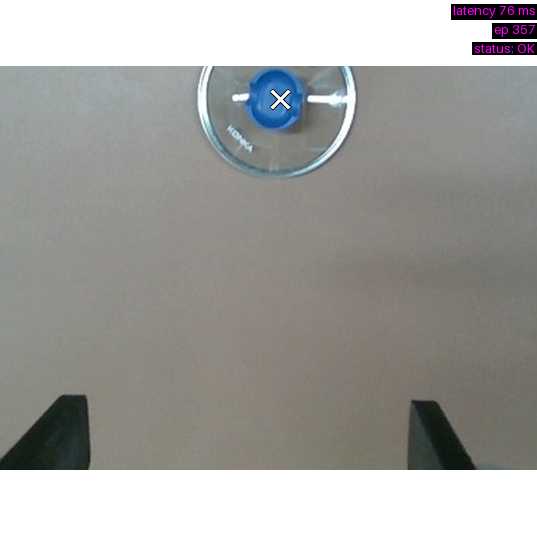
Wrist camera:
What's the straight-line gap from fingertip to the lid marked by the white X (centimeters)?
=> About 43.2 centimetres.
